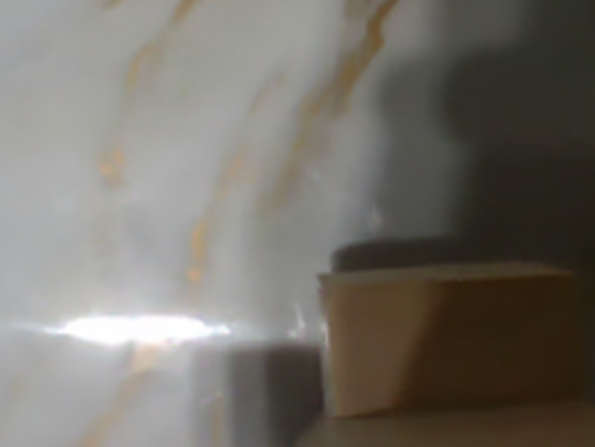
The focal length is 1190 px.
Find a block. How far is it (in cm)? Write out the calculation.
Position in the image: (453, 337)
Endpoints: (328, 346), (576, 328)
Size in pixels = √((576 − 328)² + (346 − 328)²) = 249 px
Physical size ≈ 4.9 cm
Distance = focal length × physical size / size in pixels = 1190 × 4.9 / 249 = 23.4 cm
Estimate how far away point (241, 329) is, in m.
0.330
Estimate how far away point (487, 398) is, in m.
0.235
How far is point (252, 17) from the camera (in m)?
0.328
